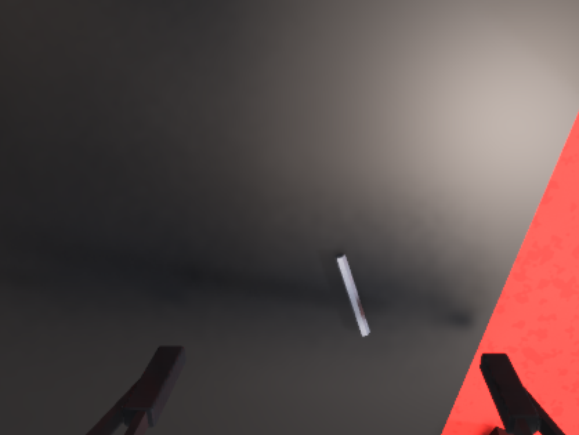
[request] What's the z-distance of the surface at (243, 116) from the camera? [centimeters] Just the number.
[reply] 15.8
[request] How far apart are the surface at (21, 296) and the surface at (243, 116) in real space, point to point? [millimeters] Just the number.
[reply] 128
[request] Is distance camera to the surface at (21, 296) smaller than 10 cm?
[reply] No.
